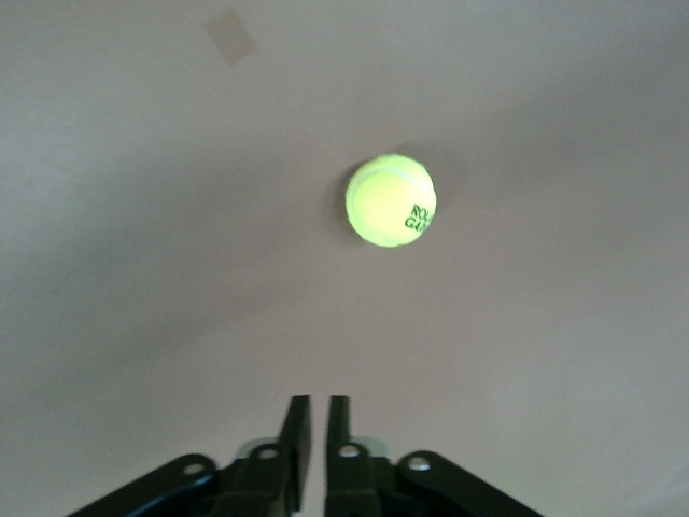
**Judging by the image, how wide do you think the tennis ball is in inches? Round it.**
3 inches, roughly.

